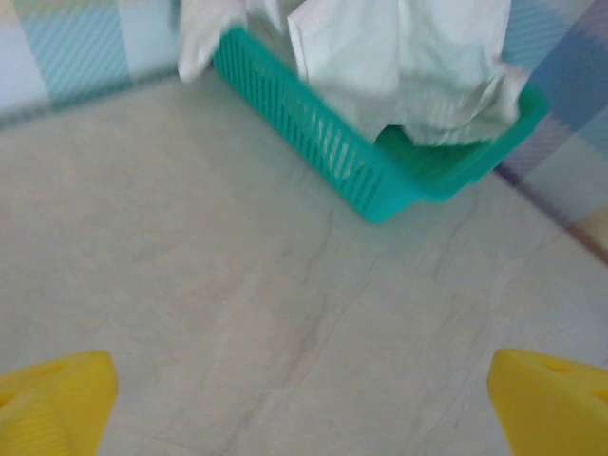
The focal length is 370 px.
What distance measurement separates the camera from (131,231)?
324 mm

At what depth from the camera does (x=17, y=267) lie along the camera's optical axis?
0.28 metres

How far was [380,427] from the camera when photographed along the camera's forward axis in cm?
28.7

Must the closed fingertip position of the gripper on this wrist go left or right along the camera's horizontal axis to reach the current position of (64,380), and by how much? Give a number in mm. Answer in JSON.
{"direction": "left", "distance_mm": 49}

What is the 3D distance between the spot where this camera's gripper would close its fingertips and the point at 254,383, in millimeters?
210

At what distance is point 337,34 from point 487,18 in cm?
16.8

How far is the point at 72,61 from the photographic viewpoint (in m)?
0.37

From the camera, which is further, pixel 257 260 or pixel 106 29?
pixel 106 29

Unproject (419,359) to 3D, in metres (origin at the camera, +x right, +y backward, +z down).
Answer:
(0.106, -0.325, 0.114)

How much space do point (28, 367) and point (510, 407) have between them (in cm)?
29.4

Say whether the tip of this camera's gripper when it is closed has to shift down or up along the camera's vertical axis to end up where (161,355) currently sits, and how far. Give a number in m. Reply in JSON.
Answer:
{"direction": "down", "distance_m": 0.059}

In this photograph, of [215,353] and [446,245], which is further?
[446,245]

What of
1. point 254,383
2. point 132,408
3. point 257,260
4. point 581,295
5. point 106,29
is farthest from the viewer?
point 581,295

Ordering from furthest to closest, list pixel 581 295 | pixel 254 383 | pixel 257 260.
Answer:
pixel 581 295 → pixel 257 260 → pixel 254 383

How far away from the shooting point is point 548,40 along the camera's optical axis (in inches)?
16.76

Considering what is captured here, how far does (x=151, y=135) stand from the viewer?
38.5cm

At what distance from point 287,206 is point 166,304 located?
14.9cm

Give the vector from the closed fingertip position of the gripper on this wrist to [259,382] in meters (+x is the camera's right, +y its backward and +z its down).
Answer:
(-0.030, -0.191, 0.082)

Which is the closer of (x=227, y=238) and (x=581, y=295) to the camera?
(x=227, y=238)

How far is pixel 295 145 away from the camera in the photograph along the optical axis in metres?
0.40

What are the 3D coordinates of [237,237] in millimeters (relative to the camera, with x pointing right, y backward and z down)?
(-57, -346, 8)

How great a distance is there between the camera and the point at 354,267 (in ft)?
1.18

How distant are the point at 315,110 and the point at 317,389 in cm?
22.9

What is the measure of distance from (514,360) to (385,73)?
377 millimetres

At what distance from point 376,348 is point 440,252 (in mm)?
136

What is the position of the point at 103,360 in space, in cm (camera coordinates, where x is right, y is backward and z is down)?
(-4.7, -8.9, 3.2)

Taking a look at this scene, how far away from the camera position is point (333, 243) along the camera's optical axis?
36.8 cm
